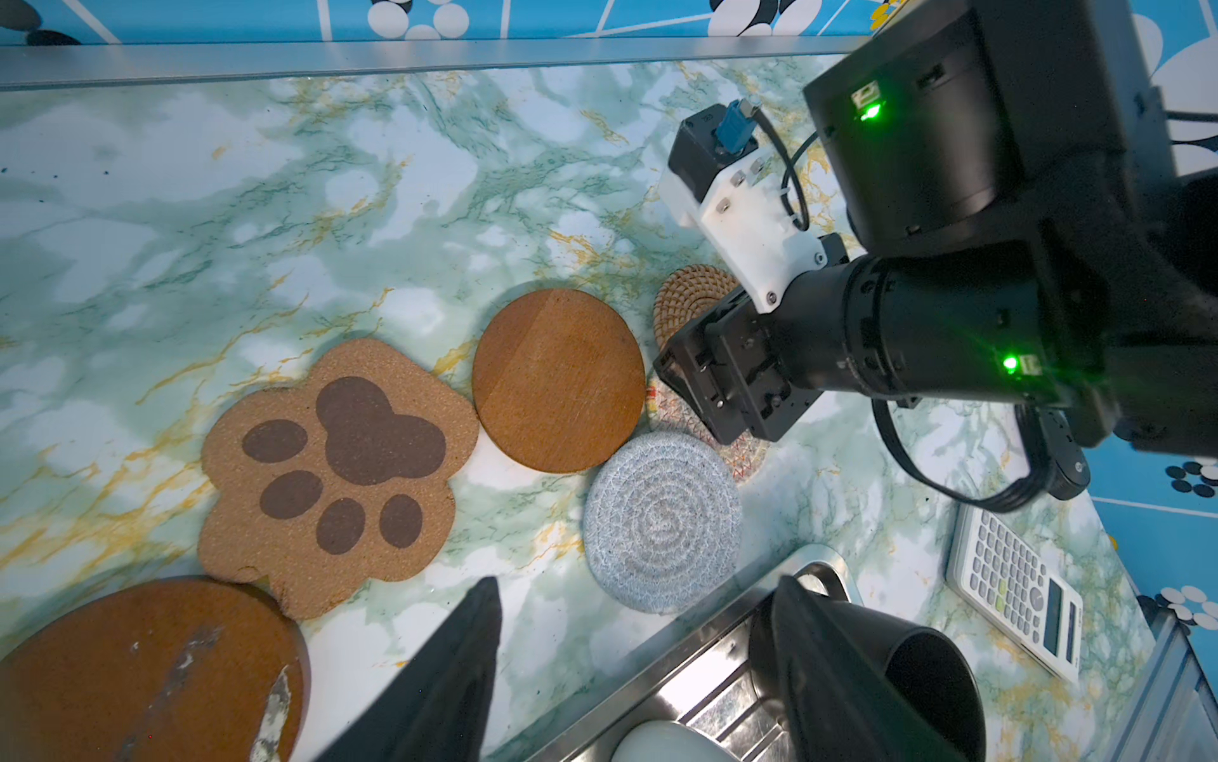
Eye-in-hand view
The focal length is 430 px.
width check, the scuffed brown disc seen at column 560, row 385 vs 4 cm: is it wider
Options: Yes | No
Yes
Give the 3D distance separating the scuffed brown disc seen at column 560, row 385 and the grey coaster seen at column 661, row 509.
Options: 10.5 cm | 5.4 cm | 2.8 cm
10.5 cm
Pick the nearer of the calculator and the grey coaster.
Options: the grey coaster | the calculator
the grey coaster
